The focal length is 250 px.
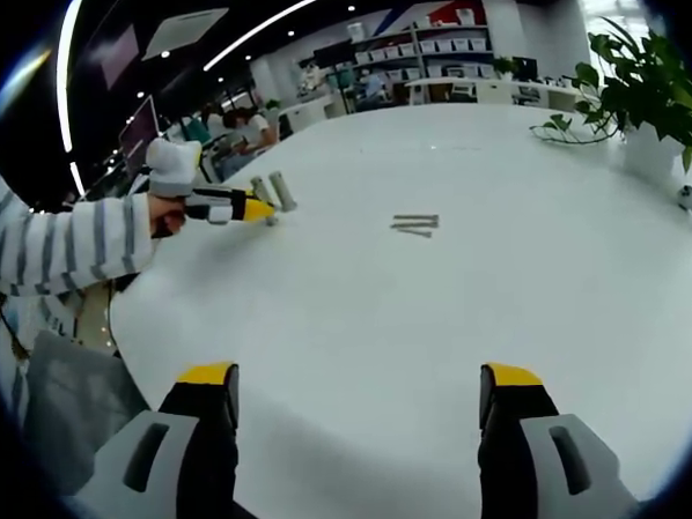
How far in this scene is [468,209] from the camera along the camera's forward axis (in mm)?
257

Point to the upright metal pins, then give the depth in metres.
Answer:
[281,192], 0.361 metres

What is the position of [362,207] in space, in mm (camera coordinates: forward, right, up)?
(323, 22, 70)

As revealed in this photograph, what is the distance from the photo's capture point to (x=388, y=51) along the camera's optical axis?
11.988ft

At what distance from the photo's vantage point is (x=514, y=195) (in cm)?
25.3

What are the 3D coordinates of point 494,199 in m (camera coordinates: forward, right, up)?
(0.258, 0.184, 0.075)

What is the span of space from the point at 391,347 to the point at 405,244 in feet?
0.375

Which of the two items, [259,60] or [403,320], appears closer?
[403,320]

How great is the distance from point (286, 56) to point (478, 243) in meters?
5.940

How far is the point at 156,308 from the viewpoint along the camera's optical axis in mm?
295

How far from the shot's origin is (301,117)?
313.6 cm

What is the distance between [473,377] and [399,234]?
168 millimetres

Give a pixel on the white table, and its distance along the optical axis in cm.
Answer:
(350,308), 20.6 cm

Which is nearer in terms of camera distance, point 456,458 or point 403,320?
point 456,458

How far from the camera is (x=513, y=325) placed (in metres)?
0.146

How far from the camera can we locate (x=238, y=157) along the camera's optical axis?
77.24 inches

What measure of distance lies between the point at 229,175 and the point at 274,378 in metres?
2.277

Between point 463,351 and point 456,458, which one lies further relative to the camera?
point 463,351

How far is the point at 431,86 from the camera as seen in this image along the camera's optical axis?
3.676 meters
